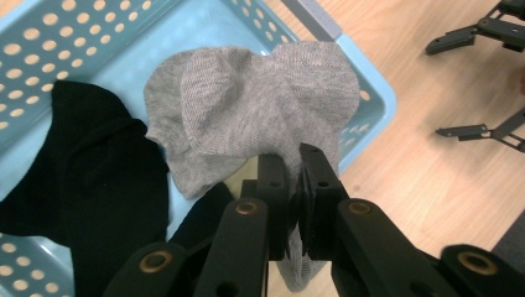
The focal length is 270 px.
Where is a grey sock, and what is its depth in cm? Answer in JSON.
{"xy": [260, 104], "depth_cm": 10.6}
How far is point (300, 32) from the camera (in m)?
0.26
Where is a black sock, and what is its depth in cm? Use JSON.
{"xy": [87, 180], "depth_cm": 22.1}
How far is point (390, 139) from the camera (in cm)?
27.0
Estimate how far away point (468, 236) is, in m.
0.28
